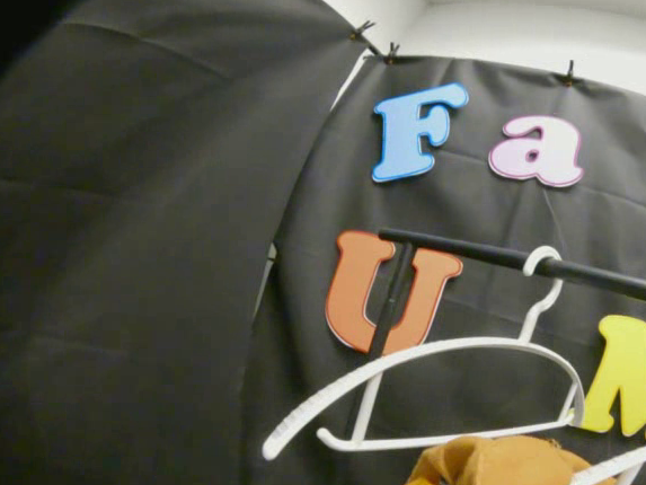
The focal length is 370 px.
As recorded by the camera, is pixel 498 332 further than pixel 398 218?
No

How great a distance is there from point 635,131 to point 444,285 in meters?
0.595

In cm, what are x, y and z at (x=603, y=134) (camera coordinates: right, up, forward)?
(57.0, 31.3, 57.8)

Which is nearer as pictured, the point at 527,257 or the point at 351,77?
the point at 527,257

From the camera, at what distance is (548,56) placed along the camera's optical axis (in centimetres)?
72.8

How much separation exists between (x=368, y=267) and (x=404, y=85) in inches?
23.14

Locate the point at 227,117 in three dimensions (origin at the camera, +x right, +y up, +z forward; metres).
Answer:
(-0.244, 0.322, 0.760)

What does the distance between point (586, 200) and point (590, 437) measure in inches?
20.82

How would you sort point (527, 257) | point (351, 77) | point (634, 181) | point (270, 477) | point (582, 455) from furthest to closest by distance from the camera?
1. point (351, 77)
2. point (270, 477)
3. point (634, 181)
4. point (582, 455)
5. point (527, 257)

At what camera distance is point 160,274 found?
67.7 centimetres

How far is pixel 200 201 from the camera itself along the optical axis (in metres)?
0.729

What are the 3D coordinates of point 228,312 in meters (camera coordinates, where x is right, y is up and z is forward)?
(-0.213, -0.157, 0.747)

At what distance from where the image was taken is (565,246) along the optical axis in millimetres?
554

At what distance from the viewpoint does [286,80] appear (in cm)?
83.7

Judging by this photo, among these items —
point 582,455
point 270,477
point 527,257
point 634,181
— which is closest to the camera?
point 527,257

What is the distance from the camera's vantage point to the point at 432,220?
72.9 cm

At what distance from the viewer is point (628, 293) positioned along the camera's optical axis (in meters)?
0.152

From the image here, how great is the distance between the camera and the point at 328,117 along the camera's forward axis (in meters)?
0.914

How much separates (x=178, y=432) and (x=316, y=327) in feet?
1.393

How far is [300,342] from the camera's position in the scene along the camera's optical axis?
0.764 metres

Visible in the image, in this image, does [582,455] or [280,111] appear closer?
[582,455]

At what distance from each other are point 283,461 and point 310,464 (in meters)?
0.073

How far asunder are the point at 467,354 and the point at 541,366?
141 millimetres
